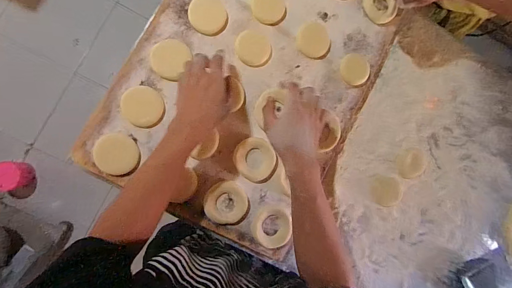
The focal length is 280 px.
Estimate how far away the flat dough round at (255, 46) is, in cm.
53.6
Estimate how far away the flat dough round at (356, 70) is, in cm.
57.1
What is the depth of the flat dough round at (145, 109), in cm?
49.8
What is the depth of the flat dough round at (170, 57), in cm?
51.1
